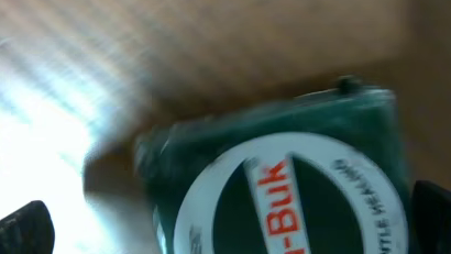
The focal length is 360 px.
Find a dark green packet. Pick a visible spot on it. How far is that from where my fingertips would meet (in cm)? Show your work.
Where the fingertips would meet: pixel (218, 222), depth ≈ 9.5 cm
Dark green packet: pixel (277, 180), depth ≈ 8.5 cm
Ahead = object depth − fingertip depth = 8.5 − 9.5 = -1.0 cm
Right of the fingertips ≈ 1.4 cm
Down from the fingertips ≈ -1.4 cm
Total distance = √(ahead² + right² + down²) = √((-1.0)² + 1.4² + (-1.4)²) = 2.2 cm
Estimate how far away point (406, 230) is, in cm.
8.6
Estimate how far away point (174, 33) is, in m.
0.105
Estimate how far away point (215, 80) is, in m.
0.106
